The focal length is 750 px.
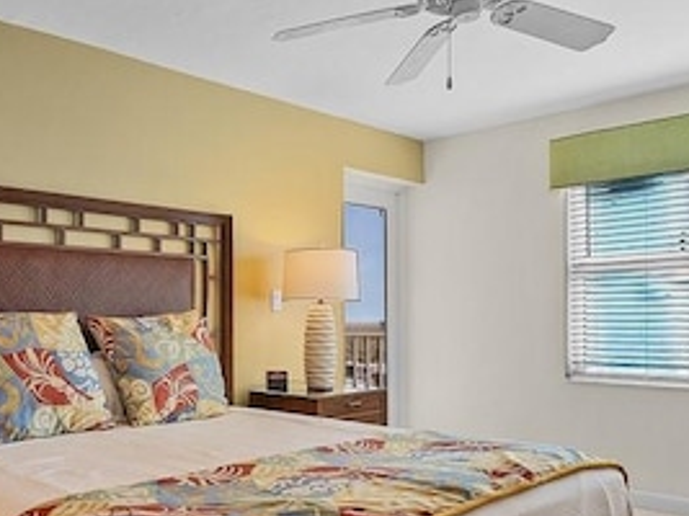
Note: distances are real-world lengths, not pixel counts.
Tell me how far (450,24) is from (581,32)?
0.44 m

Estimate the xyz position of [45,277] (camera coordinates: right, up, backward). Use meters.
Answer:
(-1.41, -0.09, -3.36)

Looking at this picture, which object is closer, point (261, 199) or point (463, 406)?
point (261, 199)

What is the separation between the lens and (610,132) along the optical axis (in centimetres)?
513

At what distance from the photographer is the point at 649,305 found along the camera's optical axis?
5052mm

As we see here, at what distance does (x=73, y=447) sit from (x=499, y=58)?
299cm

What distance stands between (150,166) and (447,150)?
2624 millimetres

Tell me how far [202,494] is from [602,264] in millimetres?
3866

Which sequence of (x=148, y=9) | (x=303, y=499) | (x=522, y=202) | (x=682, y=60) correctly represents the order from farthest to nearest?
(x=522, y=202), (x=682, y=60), (x=148, y=9), (x=303, y=499)

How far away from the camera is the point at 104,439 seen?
2.70 m

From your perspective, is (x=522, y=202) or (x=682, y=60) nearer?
(x=682, y=60)

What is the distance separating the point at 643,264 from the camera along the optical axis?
16.7 feet

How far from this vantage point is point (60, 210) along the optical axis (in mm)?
3538

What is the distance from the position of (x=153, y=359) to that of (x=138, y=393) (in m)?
0.18

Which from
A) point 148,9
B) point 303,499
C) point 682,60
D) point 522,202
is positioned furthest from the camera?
point 522,202

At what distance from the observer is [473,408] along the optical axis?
5.66 metres

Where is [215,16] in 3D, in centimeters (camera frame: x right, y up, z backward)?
(-61, 109, -347)

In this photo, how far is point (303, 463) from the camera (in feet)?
7.95

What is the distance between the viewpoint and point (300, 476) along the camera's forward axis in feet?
7.24

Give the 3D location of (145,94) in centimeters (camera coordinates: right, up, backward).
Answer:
(-109, 88, -402)

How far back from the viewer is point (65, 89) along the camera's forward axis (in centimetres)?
361

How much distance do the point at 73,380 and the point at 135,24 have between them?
5.58ft
